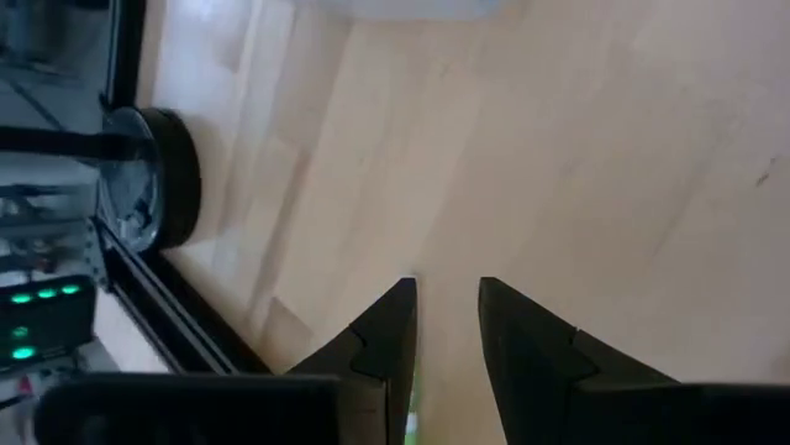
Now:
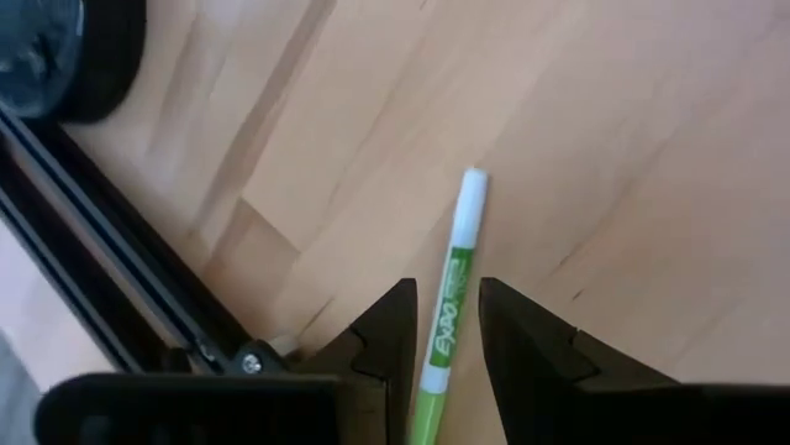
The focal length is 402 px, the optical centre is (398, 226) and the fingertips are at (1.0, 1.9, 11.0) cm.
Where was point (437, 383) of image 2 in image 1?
[411, 424]
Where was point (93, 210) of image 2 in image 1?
[179, 307]
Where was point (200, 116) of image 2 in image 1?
[243, 231]
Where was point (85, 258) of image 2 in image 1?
[182, 342]
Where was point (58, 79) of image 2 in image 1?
[152, 225]
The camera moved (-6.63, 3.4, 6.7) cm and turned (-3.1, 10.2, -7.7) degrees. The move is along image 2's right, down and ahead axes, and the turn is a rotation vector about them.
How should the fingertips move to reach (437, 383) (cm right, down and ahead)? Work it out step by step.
In image 1: (411, 424)
Lens distortion: small
With the camera's turn undone = (411, 424) rotated by (3.1, -10.2, 7.7) degrees = (315, 396)
Disparity in x = 315 − 437 = -122 px
Pixels from centre = 315 − 398 = -83 px
Depth = (focal length × move right − pixels from centre × move ahead) / disparity = (402 × (-6.63) − (-83) × 6.7) / (-122) = (-2665.26 − (-556.1)) / (-122) = -2109.16 / (-122) = 17.3 cm
Right of the camera = (x − centre x) × depth / focal length = (437 − 398) × 17.3 / 402 = 1.7 cm
Down from the camera = (y − centre y) × depth / focal length = (383 − 226) × 17.3 / 402 = 6.8 cm
From the fingertips = (right, down, depth) − fingertips = (1.7, 6.8, 17.3) − (1.0, 1.9, 11.0) = (0.7, 4.9, 6.3) cm
Is that point where the fingertips would close? no
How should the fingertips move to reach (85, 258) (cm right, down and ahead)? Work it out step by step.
In image 1: (182, 342)
Lens distortion: small
With the camera's turn undone = (182, 342) rotated by (3.1, -10.2, 7.7) degrees = (68, 294)
Disparity in y = 294 − 258 = 36 px
Pixels from centre = 294 − 226 = 68 px
Depth = (focal length × move down − pixels from centre × move ahead) / disparity = (402 × 3.4 − 68 × 6.7) / 36 = (1366.8 − 455.6) / 36 = 911.2 / 36 = 25.3 cm
Right of the camera ≈ -20.0 cm
Down from the camera ≈ 2.1 cm
From the fingertips = (right, down, depth) − fingertips = (-20.0, 2.1, 25.3) − (1.0, 1.9, 11.0) = (-21.0, 0.2, 14.3) cm
Is that point where the fingertips would close? no
